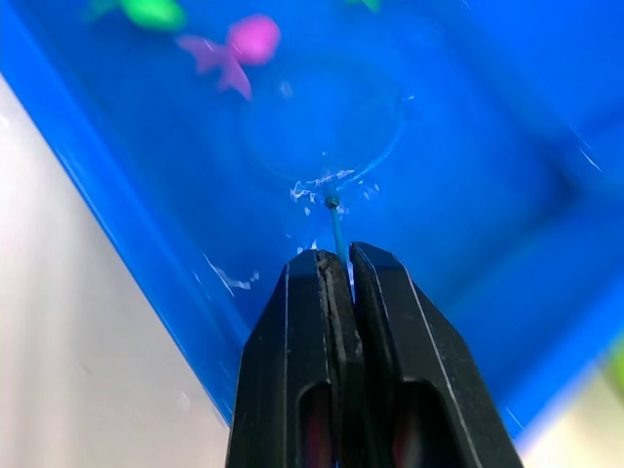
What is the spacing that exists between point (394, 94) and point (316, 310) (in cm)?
13.6

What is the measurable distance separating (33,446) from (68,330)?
0.134ft

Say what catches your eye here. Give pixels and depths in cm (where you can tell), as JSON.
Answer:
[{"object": "net", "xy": [322, 136]}, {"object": "pink fish", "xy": [240, 44], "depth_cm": 16.1}]

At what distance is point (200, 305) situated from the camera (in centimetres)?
9.3

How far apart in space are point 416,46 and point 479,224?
0.294 feet

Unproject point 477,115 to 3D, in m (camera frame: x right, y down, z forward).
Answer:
(0.077, -0.054, 0.176)

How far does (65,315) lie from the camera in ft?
0.488

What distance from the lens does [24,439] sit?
0.136 meters

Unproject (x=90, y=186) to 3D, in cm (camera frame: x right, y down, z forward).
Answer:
(-5.5, -1.1, 9.3)

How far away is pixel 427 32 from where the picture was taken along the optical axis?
0.183 meters

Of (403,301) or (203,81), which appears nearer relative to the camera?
(403,301)

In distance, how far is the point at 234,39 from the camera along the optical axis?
0.529 feet

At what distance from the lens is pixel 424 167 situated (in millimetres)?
167

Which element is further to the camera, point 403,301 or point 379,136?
point 379,136

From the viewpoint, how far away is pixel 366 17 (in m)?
0.177

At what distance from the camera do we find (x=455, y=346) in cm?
6.1

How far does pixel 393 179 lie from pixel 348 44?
6.7cm
